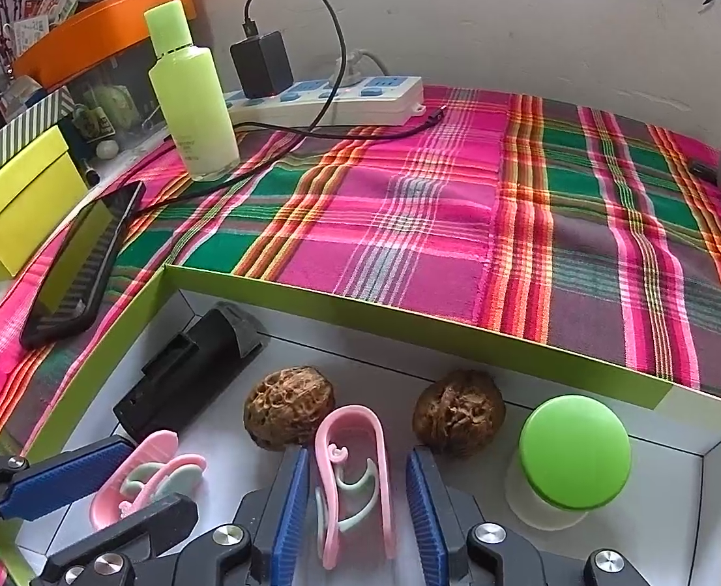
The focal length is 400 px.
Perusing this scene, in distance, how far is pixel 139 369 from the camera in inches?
6.30

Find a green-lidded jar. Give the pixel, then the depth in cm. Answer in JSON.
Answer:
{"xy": [575, 459], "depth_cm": 8.7}

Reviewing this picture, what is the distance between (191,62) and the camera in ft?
0.790

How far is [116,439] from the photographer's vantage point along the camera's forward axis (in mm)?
121

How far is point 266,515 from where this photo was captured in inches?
3.08

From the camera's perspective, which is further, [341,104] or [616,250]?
[341,104]

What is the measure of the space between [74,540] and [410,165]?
0.935ft

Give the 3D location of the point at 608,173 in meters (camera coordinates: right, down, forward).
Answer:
(0.176, -0.093, 0.241)

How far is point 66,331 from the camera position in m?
0.202

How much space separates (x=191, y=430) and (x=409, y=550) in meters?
0.097

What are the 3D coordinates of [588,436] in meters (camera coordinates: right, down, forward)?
(0.062, 0.036, 0.090)

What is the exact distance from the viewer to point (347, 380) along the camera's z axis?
15.0 centimetres

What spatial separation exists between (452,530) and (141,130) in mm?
572

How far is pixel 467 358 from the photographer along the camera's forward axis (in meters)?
0.125

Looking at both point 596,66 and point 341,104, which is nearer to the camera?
point 341,104

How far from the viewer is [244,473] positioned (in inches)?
5.10

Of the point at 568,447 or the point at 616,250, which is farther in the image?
the point at 616,250

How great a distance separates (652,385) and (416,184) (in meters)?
0.182
